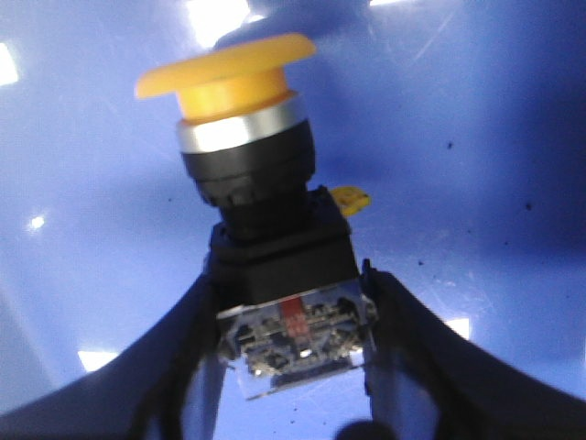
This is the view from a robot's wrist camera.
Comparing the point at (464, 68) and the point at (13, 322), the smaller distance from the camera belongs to the point at (464, 68).
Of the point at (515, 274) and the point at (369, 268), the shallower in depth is the point at (369, 268).
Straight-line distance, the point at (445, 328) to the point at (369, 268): 1.3 in.
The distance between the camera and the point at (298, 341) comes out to 4.3 in.
